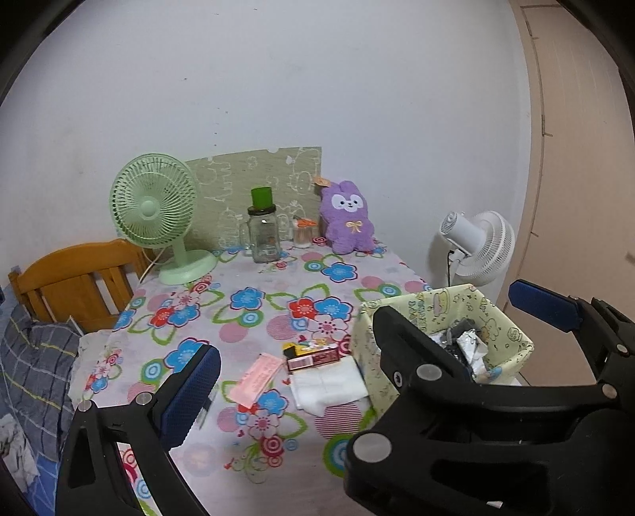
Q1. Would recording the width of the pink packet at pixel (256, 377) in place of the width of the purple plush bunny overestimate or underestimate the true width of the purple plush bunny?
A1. underestimate

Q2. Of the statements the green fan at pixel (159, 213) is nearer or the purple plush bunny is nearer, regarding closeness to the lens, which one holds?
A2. the green fan is nearer

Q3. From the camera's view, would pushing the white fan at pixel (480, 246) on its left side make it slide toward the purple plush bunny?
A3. no

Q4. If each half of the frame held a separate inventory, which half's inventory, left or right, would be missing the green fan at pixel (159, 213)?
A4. right

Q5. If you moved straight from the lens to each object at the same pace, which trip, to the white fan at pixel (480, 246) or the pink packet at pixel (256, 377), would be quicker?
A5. the pink packet

